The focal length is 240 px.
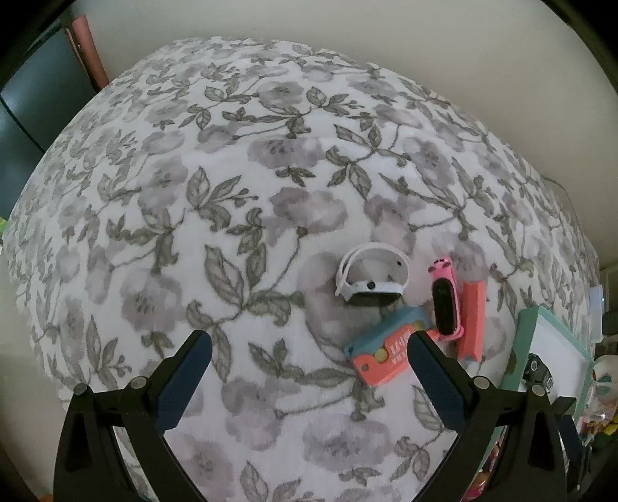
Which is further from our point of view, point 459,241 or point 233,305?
point 459,241

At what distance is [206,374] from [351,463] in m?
0.143

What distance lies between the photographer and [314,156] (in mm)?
219

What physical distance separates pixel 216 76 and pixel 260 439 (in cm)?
46.7

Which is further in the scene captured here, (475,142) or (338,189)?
(475,142)

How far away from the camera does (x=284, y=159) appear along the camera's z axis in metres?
0.216

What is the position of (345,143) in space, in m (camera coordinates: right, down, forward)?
(0.039, -0.128, 0.224)

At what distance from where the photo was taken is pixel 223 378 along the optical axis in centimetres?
16.2

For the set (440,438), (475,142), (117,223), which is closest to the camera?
(440,438)

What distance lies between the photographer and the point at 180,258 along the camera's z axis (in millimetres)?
186

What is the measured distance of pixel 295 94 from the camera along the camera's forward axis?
253 millimetres

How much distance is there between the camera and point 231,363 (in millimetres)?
166

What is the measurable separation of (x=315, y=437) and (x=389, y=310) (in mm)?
120

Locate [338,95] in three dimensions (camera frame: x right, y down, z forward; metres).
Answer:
(0.041, -0.226, 0.256)

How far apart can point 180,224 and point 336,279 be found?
14.8cm

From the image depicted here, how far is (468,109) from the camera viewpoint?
0.924 ft

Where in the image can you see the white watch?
[372, 281]

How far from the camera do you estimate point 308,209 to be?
204 mm
